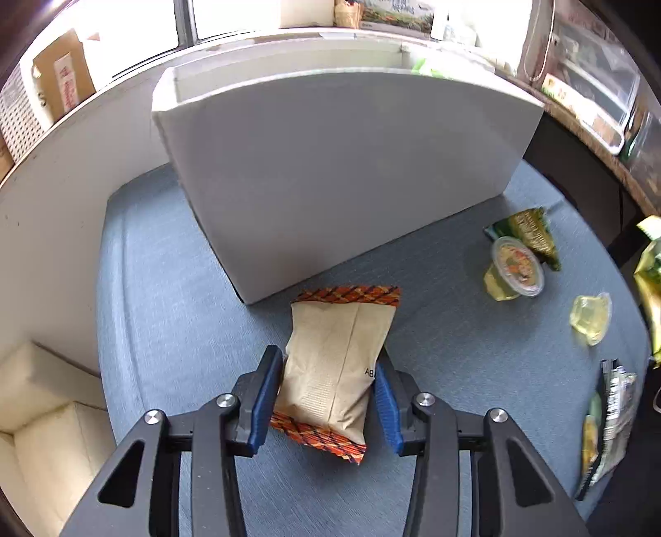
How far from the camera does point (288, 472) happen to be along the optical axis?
0.103 m

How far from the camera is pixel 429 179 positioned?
137 mm

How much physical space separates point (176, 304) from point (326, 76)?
15.6 centimetres

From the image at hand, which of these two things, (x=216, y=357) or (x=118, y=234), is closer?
(x=216, y=357)

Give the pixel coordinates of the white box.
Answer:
[343,174]

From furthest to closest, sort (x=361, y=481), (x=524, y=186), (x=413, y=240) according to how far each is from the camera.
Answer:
1. (x=524, y=186)
2. (x=413, y=240)
3. (x=361, y=481)

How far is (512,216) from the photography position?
171mm

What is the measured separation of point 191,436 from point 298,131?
4.25 inches

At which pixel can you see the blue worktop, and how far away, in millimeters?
[173, 331], 139 millimeters

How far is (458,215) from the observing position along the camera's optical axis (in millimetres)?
196

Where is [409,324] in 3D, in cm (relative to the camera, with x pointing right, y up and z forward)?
(5.0, -2.3, 14.6)

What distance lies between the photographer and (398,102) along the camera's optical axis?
0.081 meters

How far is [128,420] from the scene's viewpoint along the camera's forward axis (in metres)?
0.106

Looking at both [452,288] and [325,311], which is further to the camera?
[452,288]

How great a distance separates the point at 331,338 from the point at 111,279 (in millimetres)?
191

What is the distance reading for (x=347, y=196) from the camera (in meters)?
0.116

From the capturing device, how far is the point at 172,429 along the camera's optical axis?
0.064 m

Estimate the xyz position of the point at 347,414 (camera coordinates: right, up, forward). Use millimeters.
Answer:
(9, -53, 96)

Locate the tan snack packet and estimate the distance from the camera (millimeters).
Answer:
[337, 364], 108 millimeters

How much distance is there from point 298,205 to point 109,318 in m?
0.168
